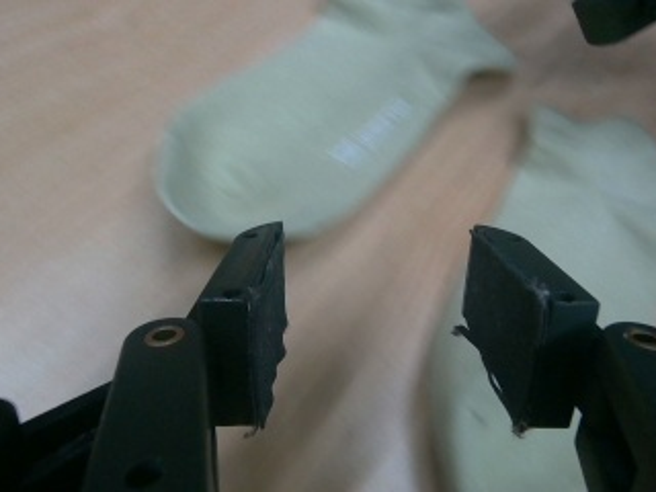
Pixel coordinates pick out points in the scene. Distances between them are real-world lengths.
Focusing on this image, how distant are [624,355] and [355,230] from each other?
112 millimetres

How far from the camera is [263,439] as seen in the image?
0.133 m

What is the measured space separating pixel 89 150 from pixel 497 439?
176 mm

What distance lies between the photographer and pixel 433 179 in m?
0.186

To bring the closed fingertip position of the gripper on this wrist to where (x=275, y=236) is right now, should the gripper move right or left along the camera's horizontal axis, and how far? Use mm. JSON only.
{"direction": "left", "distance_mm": 23}

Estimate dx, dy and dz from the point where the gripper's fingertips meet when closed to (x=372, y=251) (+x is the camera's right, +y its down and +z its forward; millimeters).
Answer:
(5, -6, 53)

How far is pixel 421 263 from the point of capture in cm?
16.7

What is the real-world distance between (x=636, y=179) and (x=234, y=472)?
203 mm

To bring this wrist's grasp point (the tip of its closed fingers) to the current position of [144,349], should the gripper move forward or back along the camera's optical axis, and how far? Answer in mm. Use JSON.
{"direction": "back", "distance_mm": 45}

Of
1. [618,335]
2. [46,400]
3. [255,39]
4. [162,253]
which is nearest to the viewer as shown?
[618,335]

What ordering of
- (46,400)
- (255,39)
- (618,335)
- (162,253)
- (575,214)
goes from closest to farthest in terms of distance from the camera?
1. (618,335)
2. (46,400)
3. (162,253)
4. (575,214)
5. (255,39)

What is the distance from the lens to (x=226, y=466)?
12.9 cm

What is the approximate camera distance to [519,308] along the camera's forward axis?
0.263 feet

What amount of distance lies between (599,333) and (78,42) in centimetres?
21.6

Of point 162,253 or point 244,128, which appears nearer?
point 162,253

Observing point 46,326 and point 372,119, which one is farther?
point 372,119

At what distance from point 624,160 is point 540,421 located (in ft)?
0.565

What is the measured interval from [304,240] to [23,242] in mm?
94

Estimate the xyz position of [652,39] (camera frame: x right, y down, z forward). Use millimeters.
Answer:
(190, -121, 255)

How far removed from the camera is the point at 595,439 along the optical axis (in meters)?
0.068

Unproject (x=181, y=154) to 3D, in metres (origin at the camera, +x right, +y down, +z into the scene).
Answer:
(-0.056, -0.035, 0.173)

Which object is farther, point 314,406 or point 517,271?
point 314,406

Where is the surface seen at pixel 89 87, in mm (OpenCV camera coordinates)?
(-96, -64, 181)

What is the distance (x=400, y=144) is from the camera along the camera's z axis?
0.627 feet

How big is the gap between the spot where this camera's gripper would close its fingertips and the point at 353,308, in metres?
0.045

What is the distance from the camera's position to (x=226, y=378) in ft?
0.257

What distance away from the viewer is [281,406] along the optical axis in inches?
5.44
